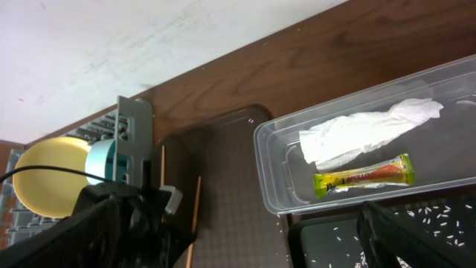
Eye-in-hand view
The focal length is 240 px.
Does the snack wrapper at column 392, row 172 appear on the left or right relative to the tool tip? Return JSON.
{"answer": "right"}
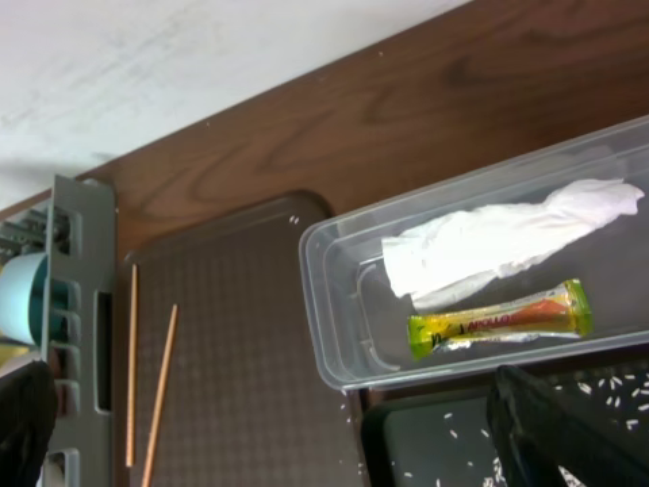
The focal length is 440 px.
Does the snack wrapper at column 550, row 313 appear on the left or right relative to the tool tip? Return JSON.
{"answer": "right"}
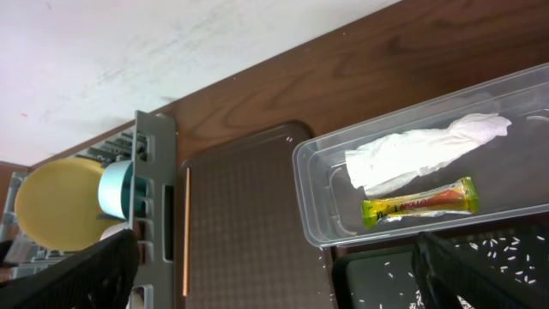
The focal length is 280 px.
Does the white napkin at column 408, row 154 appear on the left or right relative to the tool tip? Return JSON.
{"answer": "right"}
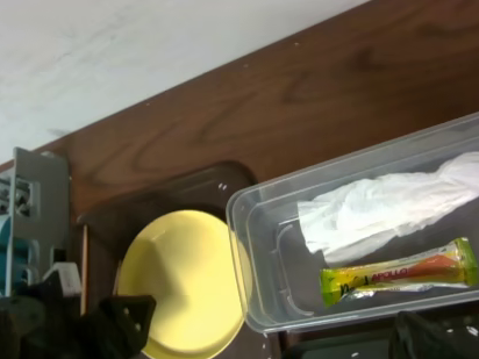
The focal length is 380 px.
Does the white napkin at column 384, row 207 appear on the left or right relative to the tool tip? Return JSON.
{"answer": "right"}
